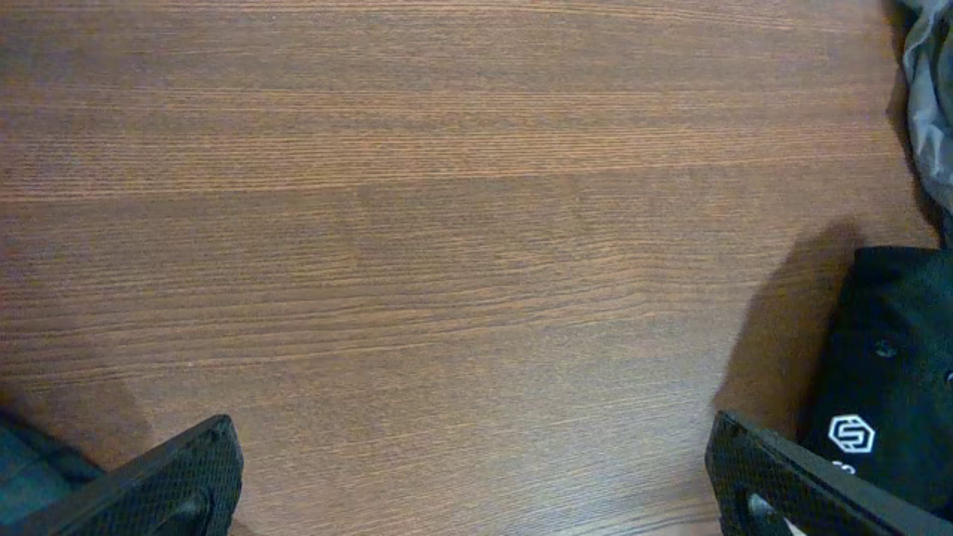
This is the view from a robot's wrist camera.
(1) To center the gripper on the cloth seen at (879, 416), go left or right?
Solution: right
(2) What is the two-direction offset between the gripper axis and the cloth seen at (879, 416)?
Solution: right: 26 centimeters, down: 15 centimeters
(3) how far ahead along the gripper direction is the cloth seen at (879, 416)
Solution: approximately 17 centimeters
